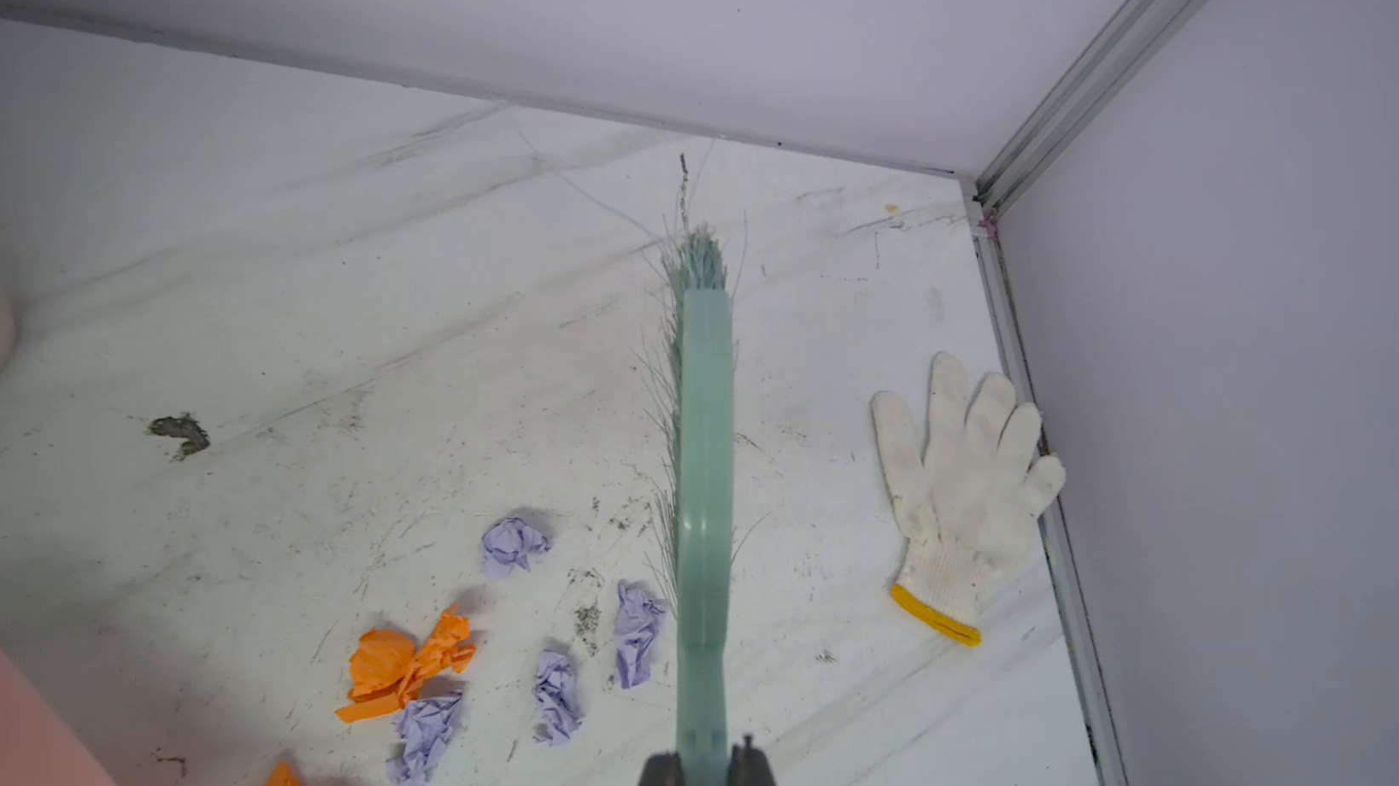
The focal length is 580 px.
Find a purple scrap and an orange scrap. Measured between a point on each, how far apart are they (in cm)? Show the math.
Purple scrap: pixel (638, 609), depth ~ 35.0 cm
Orange scrap: pixel (388, 670), depth ~ 31.0 cm
Difference across the image ~ 13.2 cm
Depth difference = 35.0 - 31.0 = 4.0 cm
Total distance = sqrt(difference across the image**2 + depth difference**2) = sqrt(13.2**2 + 4.0**2) = 13.8 cm
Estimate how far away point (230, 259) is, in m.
0.371
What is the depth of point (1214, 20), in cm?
40.9
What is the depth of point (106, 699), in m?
0.287
